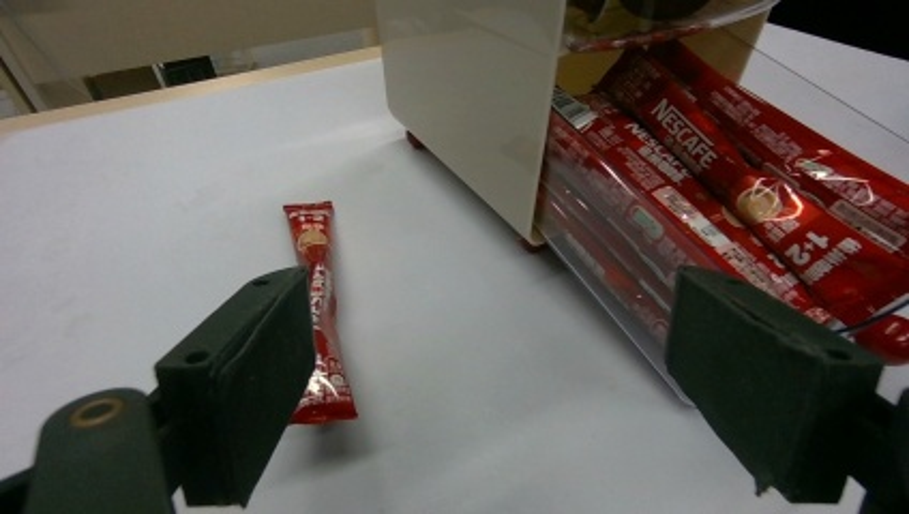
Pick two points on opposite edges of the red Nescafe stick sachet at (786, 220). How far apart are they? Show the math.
True span ~ 14.8 cm
Opposite edges: (605, 75), (889, 303)
Span in the image = sqrt((889 - 605)**2 + (303 - 75)**2) = 364 px
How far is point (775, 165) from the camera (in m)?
0.192
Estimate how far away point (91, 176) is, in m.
0.293
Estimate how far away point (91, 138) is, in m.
0.329
